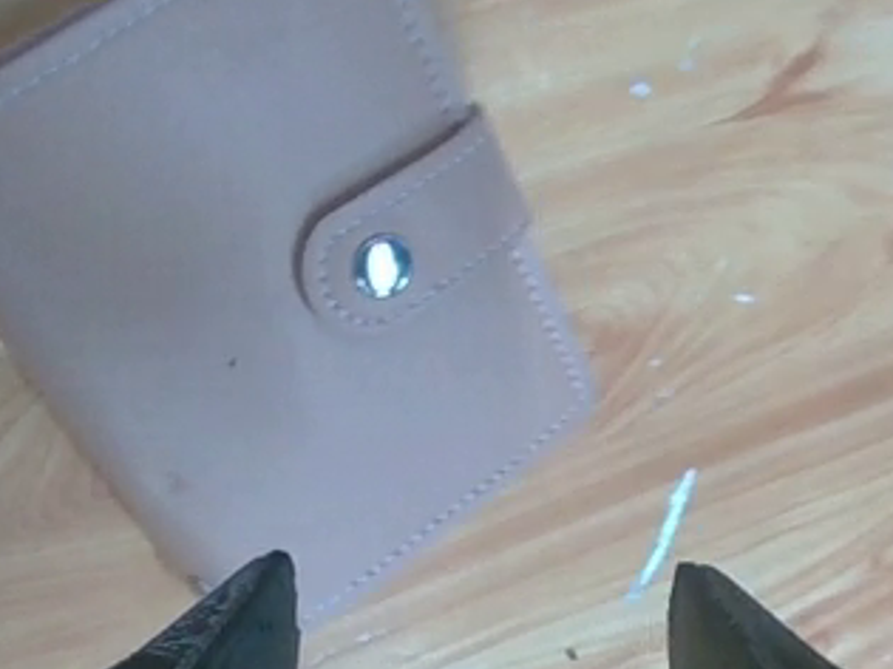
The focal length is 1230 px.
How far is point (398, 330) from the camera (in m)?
0.202
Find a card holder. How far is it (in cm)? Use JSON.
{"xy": [208, 191], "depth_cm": 18.0}
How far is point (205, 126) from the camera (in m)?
0.176
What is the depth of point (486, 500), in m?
0.223
